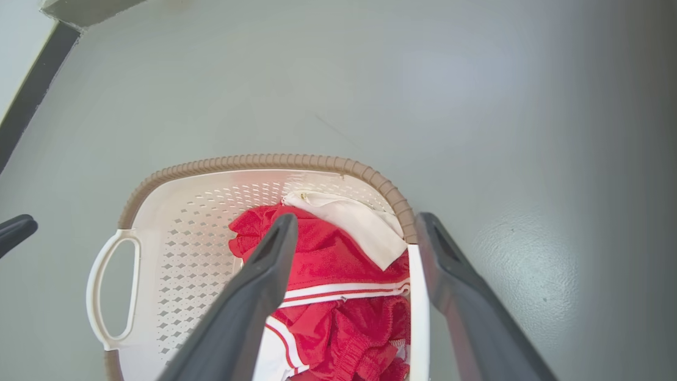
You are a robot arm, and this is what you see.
camera depth of the point at column 580, row 332: 23 cm.
depth to the point at column 32, row 30: 62 cm.
further back: the point at column 553, row 278 or the point at column 130, row 127: The point at column 130, row 127.
distance from camera to the point at column 151, row 65: 60 cm.
spatial distance the point at column 218, row 234 to the point at column 580, row 332: 37 cm.
the point at column 660, row 173 camera range: 23 cm.
